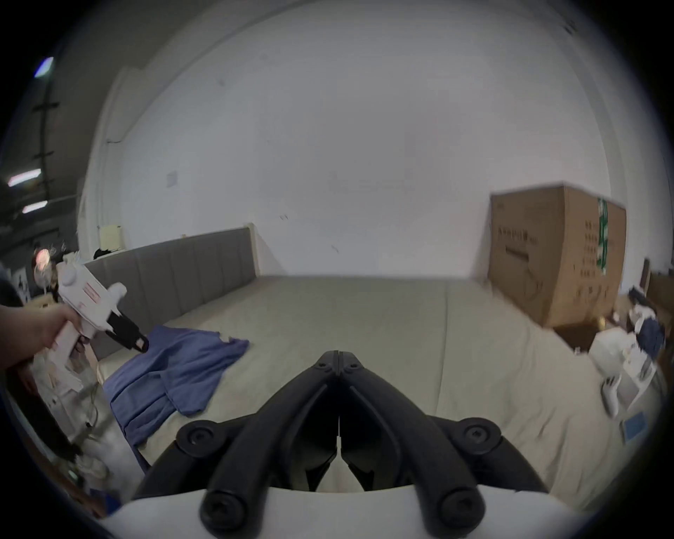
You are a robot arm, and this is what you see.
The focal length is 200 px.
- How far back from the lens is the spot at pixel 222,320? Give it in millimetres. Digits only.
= 711
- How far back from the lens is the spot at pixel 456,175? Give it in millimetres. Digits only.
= 892
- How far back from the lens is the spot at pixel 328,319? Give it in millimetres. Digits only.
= 683
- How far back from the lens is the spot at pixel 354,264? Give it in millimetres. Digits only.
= 1188
